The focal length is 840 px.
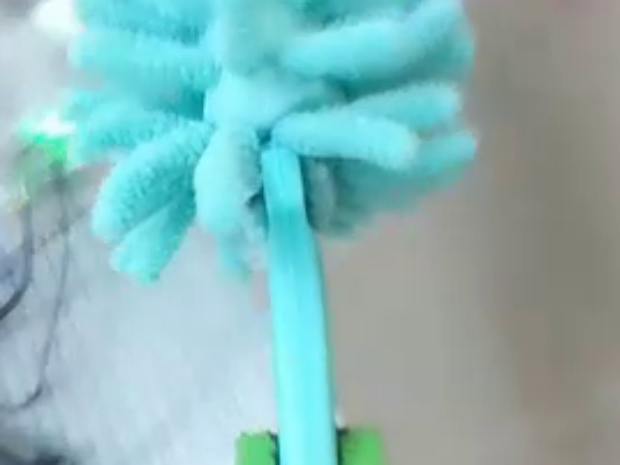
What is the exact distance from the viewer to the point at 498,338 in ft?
1.68

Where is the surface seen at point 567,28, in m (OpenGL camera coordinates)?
(0.165, 0.128, -0.509)

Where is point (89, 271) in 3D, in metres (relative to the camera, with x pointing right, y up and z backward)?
(-0.224, -0.040, -0.837)

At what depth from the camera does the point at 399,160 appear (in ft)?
0.47

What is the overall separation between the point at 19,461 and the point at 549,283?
594 mm

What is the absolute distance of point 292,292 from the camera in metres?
0.14

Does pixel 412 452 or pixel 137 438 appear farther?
pixel 137 438

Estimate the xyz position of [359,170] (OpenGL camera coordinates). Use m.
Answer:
(0.009, 0.012, -0.156)

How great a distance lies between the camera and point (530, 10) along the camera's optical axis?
1.710ft

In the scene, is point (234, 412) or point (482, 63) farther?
point (234, 412)

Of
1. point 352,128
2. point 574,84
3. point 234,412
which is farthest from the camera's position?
point 234,412

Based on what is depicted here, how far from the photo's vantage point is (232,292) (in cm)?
75.7

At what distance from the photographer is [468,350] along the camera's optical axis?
0.52 meters

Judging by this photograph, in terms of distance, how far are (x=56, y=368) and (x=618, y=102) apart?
61.6 centimetres

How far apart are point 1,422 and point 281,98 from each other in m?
0.81

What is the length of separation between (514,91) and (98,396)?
0.52 m

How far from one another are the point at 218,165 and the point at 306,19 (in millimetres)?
35

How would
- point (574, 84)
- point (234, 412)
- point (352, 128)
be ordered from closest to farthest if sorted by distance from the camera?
point (352, 128) → point (574, 84) → point (234, 412)

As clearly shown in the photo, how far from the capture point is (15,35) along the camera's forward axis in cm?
72.2

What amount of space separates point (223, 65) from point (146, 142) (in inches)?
0.84

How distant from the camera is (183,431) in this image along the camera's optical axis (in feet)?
2.49

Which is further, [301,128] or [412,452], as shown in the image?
[412,452]

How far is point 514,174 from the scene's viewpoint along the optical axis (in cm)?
51.7
